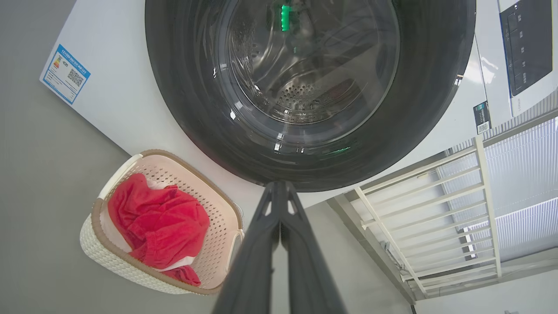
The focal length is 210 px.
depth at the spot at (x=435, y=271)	2.31m.
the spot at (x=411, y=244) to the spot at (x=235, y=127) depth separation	1.68m.
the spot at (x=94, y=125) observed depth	0.47m.
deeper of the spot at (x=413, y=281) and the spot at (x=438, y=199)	The spot at (x=413, y=281).
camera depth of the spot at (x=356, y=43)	0.35m.
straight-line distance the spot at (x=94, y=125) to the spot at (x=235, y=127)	0.34m.
